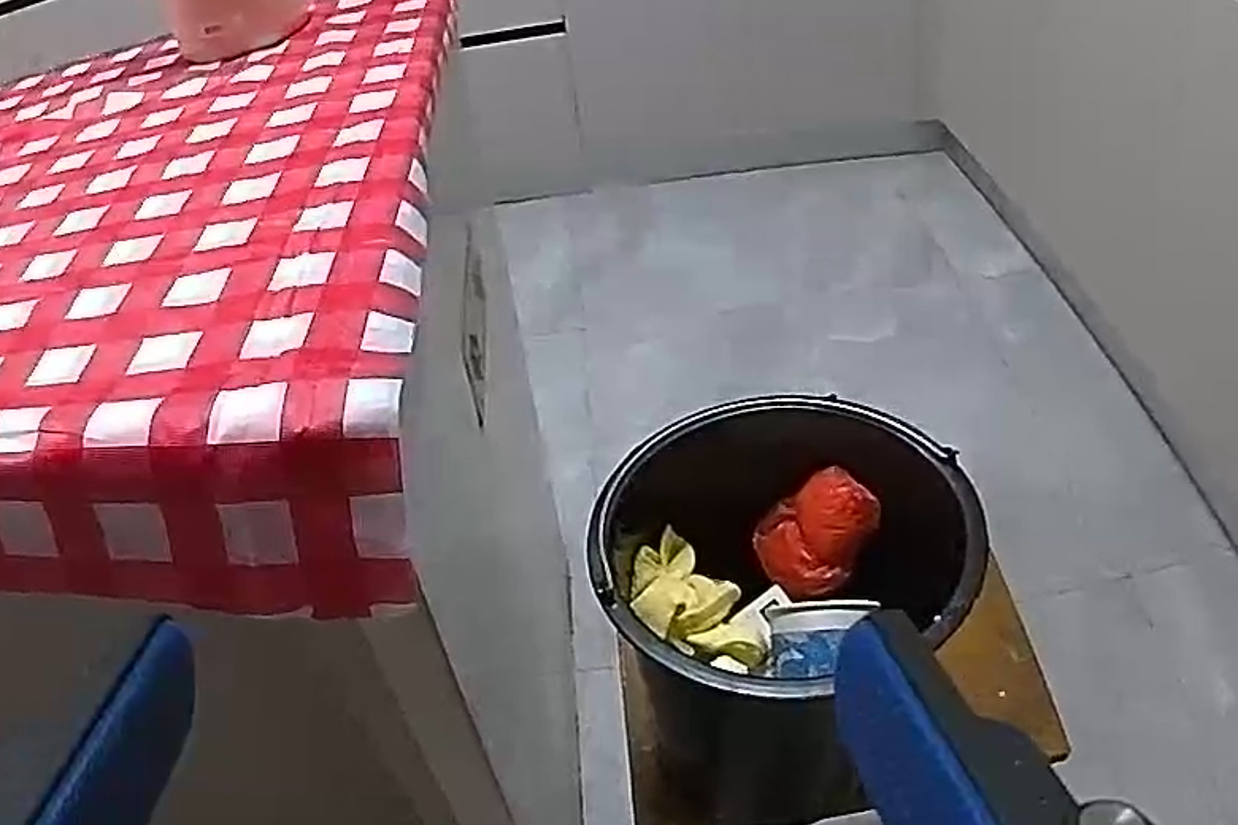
(1) Considering the gripper fingers open to 20 cm, is the orange plastic bag at (813, 538) narrow enough to fit between them?
A. Yes
B. No
Solution: A. Yes
(2) Which way must the orange plastic bag at (813, 538) move to be centred horizontally in the photo, right or left?
A. right
B. left
Solution: B. left
